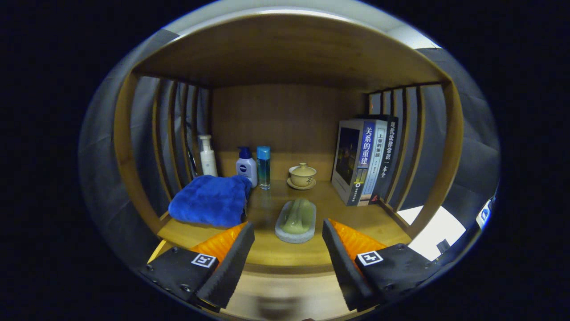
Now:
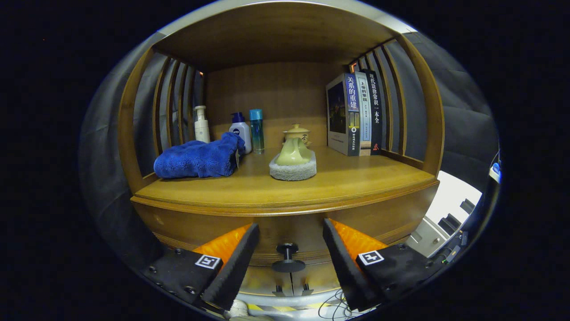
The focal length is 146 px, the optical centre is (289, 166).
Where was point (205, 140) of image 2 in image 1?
[213, 173]
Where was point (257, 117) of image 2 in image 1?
[265, 156]
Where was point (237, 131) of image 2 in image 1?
[243, 167]
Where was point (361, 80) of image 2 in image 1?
[380, 131]
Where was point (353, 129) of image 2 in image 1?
[357, 184]
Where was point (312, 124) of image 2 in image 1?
[319, 161]
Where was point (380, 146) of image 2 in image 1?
[379, 196]
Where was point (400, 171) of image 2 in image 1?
[384, 234]
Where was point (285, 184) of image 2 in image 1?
[287, 247]
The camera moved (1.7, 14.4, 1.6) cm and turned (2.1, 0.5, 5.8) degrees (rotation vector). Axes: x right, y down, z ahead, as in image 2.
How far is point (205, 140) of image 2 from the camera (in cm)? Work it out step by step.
Match in image 1: (213, 173)
Lens distortion: too large to triangulate
Depth by eye ≈ 38.5 cm
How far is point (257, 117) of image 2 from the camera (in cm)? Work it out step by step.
Match in image 1: (265, 156)
Lens distortion: too large to triangulate
Depth by eye ≈ 38.1 cm
